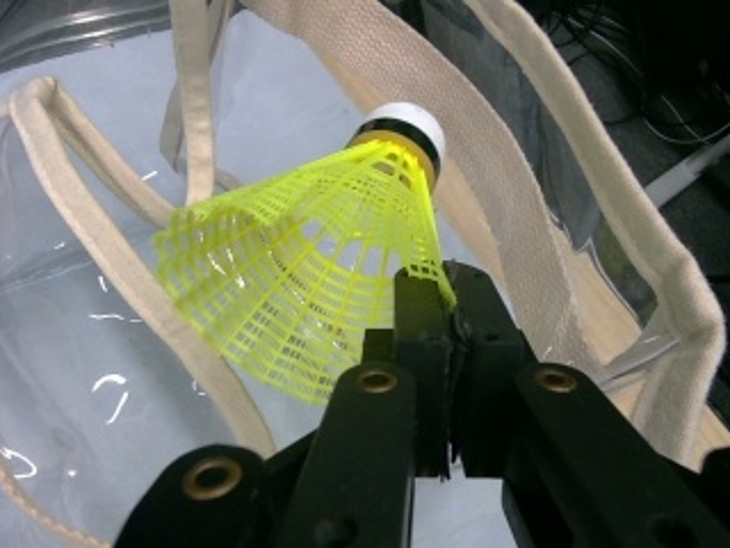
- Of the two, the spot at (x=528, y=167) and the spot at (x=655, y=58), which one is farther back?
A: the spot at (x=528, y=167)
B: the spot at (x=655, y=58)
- B
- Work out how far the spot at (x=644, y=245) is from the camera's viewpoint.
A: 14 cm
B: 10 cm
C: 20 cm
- B
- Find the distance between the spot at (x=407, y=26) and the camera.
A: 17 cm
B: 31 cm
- A
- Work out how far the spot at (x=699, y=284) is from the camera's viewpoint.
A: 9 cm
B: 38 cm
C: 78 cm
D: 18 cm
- A
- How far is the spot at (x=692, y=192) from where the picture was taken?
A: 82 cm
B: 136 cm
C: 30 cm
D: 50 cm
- B
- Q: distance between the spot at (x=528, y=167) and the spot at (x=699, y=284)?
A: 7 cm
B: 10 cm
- A
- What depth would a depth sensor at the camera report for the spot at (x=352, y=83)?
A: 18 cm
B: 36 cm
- B
